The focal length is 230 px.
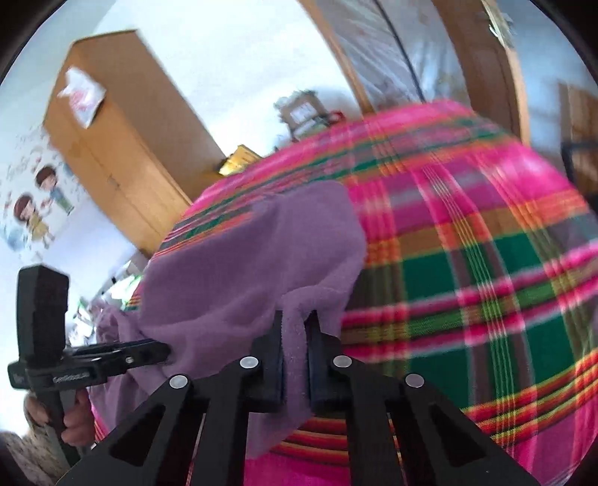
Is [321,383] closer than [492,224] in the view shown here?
Yes

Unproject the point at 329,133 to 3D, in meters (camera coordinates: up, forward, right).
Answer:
(0.307, 0.514, 0.075)

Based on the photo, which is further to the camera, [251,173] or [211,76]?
[211,76]

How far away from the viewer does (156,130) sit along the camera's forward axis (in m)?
0.937

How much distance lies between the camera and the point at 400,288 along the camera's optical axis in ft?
0.560

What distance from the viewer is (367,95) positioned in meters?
1.051

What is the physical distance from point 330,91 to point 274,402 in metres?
1.427

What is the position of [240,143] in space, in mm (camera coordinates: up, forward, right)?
(776, 1407, -400)

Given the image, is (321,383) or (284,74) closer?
(321,383)

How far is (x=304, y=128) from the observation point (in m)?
1.118

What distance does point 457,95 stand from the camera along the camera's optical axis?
1.033 metres

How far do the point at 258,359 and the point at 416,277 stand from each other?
14.3cm

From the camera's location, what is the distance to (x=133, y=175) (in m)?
0.991

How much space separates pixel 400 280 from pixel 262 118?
1431 mm

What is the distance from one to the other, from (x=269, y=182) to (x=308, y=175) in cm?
10.6

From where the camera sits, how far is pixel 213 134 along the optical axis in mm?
1367

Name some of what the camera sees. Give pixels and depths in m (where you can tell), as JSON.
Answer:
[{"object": "wooden wardrobe", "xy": [120, 142], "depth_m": 0.834}, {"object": "purple garment", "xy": [254, 254]}]

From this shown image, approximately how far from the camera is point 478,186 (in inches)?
7.36
